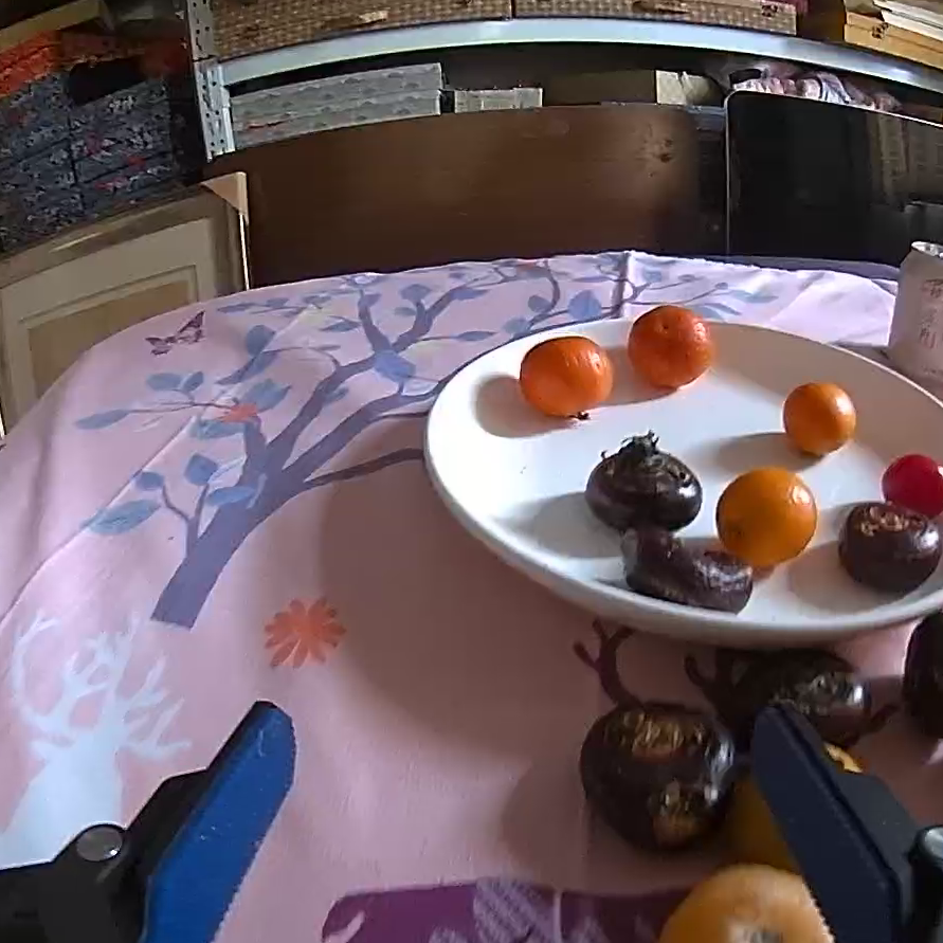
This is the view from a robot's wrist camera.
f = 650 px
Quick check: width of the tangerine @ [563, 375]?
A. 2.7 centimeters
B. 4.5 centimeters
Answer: B.
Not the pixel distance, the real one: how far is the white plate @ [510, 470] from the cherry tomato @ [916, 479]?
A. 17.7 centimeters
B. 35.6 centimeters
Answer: A.
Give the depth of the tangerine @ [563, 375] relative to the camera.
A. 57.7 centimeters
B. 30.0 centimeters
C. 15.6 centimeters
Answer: B.
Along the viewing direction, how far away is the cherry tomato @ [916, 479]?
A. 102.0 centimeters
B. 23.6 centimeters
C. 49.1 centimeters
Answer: B.
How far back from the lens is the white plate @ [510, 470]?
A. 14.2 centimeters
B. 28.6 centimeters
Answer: B.
